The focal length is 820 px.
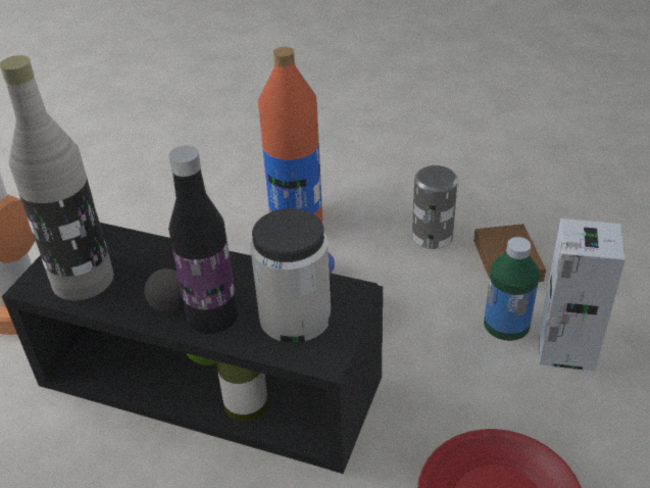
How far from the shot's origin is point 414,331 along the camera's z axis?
117.9 cm

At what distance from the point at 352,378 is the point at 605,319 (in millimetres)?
346

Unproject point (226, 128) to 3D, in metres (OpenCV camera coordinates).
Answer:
(-0.192, -0.225, 1.604)

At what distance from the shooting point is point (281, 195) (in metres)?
1.294

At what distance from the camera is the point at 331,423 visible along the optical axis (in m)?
0.945

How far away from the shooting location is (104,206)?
142.7 centimetres

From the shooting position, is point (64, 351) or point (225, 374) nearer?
point (225, 374)

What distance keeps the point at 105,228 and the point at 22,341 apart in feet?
0.592

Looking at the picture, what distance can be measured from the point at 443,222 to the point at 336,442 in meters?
0.442

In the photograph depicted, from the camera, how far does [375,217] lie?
4.520 feet

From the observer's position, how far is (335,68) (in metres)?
1.766

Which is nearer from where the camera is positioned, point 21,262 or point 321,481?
point 321,481

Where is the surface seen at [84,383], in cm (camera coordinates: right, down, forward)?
(-32.3, 18.7, 110.7)

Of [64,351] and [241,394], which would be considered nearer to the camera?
[241,394]

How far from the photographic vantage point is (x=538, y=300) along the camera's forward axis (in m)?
1.217

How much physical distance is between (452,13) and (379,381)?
1.138 meters

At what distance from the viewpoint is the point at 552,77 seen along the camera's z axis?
170.8 cm
